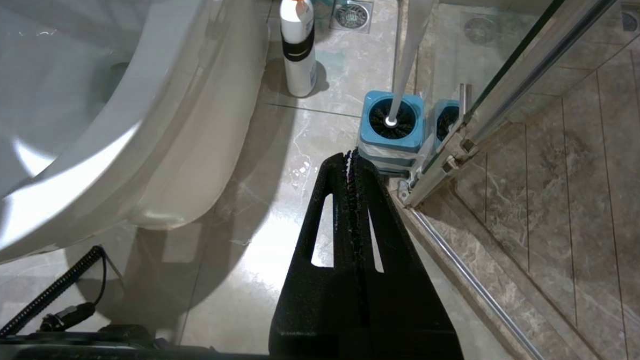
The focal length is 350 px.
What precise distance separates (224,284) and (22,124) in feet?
1.294

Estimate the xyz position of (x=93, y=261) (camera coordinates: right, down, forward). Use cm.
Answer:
(-43.6, 15.5, 65.1)

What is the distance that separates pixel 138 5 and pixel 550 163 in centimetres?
79.1

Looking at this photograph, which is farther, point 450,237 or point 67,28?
point 450,237

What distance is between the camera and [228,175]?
0.689m

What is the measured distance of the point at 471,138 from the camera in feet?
1.278

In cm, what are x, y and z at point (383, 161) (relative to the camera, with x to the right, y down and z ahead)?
(11.2, -3.3, 63.2)

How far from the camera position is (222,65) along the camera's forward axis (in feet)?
1.652

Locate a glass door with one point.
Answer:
(509, 74)

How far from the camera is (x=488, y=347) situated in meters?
0.604

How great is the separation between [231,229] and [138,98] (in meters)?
0.383

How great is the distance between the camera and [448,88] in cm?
49.2

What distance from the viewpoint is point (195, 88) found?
0.409 metres

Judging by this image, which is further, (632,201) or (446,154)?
(632,201)

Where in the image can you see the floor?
(268, 166)

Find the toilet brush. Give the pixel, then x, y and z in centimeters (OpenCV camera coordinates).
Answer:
(394,104), at (11.7, -12.0, 56.3)

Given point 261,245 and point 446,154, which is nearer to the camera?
point 446,154

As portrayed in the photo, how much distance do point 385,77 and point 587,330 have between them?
0.619 m

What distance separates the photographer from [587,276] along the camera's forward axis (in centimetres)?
62.0

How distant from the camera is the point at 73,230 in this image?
1.129ft

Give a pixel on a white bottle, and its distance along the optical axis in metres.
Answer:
[297, 48], 0.631 metres
